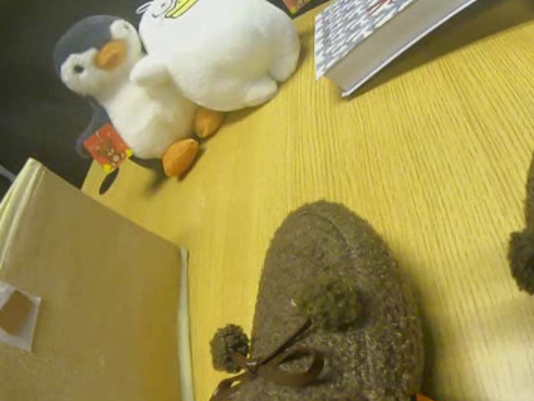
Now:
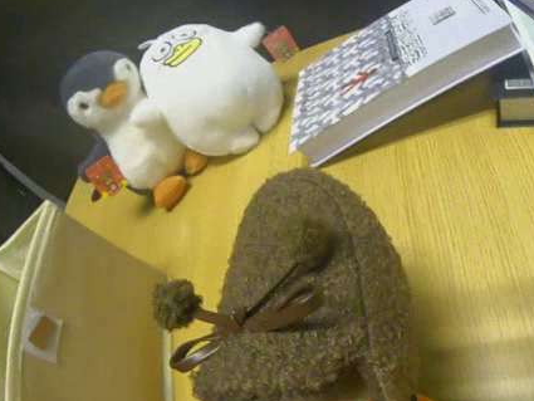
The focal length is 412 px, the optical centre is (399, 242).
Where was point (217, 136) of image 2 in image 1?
[230, 85]
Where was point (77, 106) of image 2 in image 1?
[71, 70]
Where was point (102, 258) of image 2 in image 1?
[97, 219]
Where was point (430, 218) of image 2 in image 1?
[500, 123]
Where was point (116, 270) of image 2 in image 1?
[115, 234]
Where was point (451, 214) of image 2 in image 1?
[526, 116]
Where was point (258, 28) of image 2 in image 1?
out of view
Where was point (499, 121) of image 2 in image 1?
out of view
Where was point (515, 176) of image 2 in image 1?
out of view
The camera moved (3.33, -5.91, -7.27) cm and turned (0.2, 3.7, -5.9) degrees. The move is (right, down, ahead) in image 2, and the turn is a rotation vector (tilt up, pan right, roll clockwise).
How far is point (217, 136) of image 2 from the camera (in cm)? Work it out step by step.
Match in image 1: (230, 85)
Lens distortion: too large to triangulate
Estimated depth: about 42.9 cm
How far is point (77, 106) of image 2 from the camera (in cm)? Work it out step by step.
Match in image 1: (71, 70)
Lens distortion: too large to triangulate
Estimated depth: about 33.5 cm
